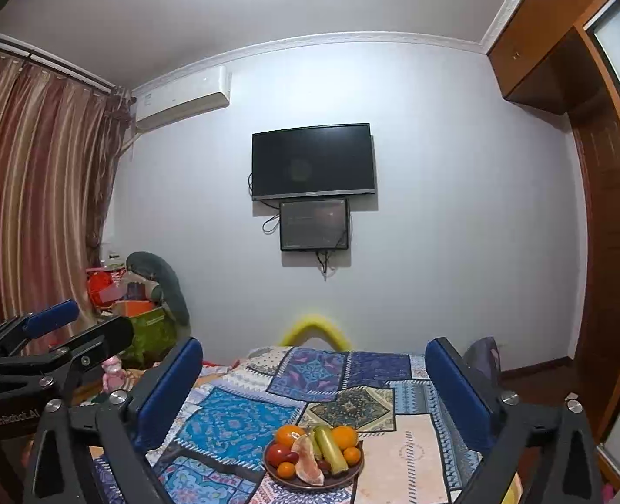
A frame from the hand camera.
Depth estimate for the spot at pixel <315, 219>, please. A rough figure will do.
approximately 1.5 m
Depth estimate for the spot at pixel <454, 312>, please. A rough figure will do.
approximately 1.5 m
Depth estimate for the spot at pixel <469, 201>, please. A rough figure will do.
approximately 1.4 m
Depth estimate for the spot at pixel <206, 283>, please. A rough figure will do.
approximately 1.7 m
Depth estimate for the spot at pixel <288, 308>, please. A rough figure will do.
approximately 1.6 m
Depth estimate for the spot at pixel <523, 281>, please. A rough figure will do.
approximately 1.4 m
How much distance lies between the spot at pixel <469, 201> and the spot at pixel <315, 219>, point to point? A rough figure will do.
approximately 1.0 m
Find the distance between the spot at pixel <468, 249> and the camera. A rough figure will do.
approximately 1.4 m
